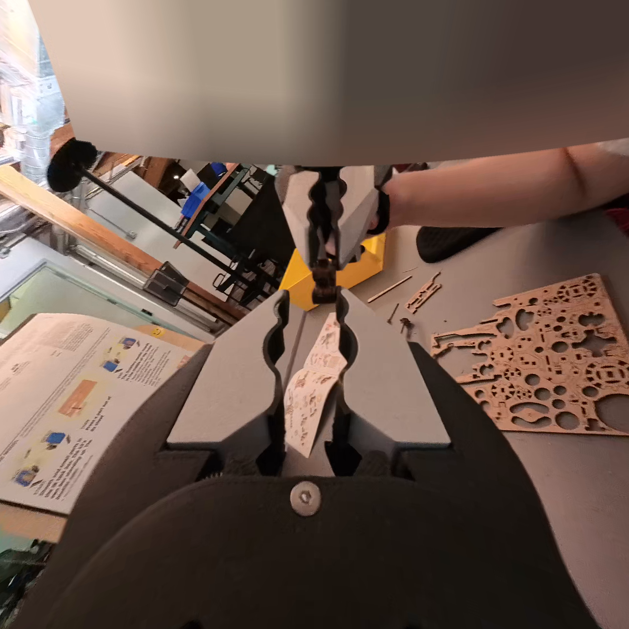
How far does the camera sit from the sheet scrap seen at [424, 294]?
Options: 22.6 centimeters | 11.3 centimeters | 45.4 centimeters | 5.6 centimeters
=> 45.4 centimeters
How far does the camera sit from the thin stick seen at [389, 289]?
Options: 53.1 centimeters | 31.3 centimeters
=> 53.1 centimeters
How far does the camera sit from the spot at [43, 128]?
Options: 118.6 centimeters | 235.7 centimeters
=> 235.7 centimeters
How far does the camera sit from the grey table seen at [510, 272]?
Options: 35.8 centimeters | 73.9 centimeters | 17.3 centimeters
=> 35.8 centimeters
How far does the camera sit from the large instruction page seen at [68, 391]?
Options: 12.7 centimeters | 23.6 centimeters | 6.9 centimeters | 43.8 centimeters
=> 43.8 centimeters
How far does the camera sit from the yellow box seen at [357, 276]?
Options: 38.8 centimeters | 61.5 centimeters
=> 61.5 centimeters
